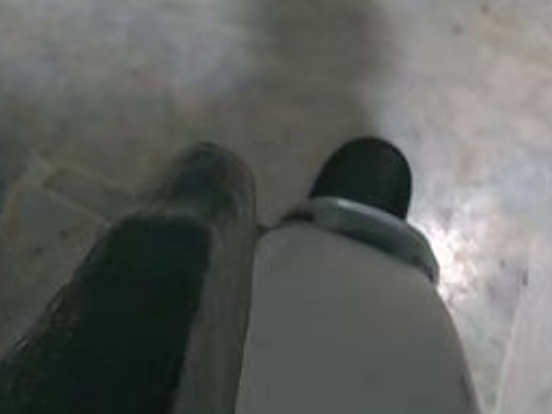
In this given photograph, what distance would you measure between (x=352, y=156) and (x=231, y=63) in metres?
0.11

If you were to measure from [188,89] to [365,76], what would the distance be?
0.12m

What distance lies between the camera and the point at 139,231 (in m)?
0.07

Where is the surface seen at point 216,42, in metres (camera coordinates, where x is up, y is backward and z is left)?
(0.116, -0.609, 0.041)

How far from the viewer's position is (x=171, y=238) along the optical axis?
74 millimetres

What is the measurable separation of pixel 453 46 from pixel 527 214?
12.8 centimetres

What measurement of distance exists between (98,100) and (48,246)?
11.3 centimetres

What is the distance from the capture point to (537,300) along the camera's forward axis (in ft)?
2.00

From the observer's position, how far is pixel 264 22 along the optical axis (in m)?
0.60

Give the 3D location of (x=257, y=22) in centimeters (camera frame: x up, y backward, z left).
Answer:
(12.9, -60.3, 1.2)

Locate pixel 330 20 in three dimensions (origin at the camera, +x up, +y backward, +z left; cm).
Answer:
(13.0, -59.7, -3.9)

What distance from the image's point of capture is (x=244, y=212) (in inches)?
3.54

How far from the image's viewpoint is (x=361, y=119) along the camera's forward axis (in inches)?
23.89

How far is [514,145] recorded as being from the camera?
59.6 centimetres

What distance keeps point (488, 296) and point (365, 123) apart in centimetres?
14.9

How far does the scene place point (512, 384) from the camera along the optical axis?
2.038 ft

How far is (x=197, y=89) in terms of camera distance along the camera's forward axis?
24.26 inches
